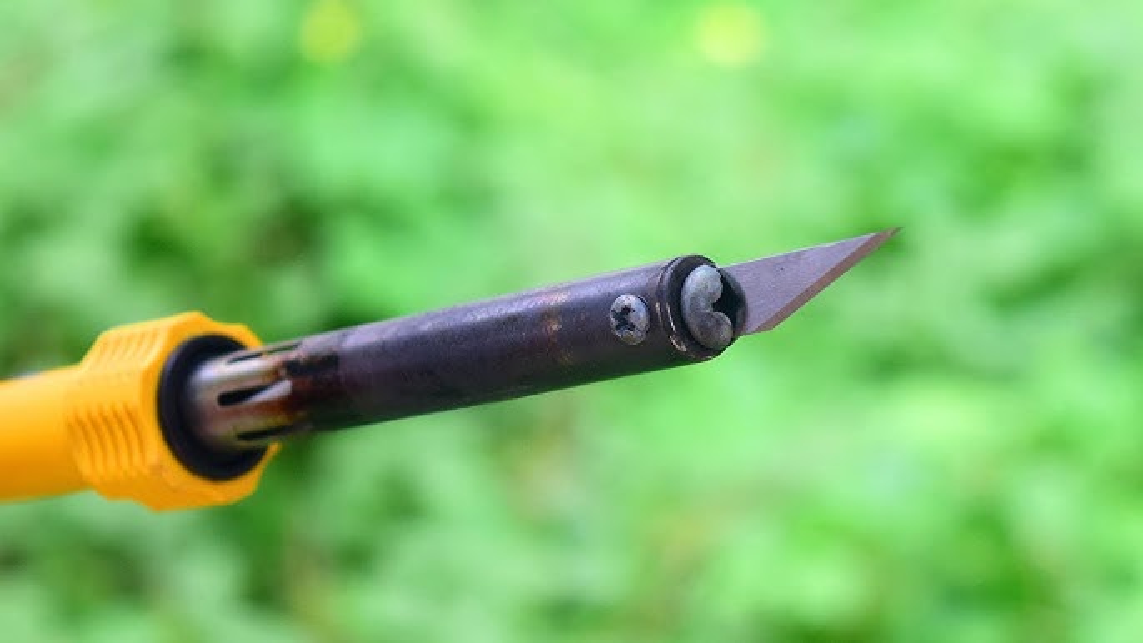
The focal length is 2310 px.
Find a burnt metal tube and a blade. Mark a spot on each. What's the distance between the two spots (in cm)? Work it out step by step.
Burnt metal tube: at (459, 355), depth ≈ 27.5 cm
Blade: at (795, 279), depth ≈ 26.4 cm
Gap in the image plane ≈ 4.0 cm
Depth gap = 27.5 - 26.4 = 1.1 cm
Total distance = √(gap in the image plane² + depth gap²) = √(4.0² + 1.1²) = 4.1 cm
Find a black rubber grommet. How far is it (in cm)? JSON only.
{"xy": [180, 413], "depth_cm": 30.8}
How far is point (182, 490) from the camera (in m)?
0.31
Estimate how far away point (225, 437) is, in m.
0.31
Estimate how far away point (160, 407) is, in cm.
30.6
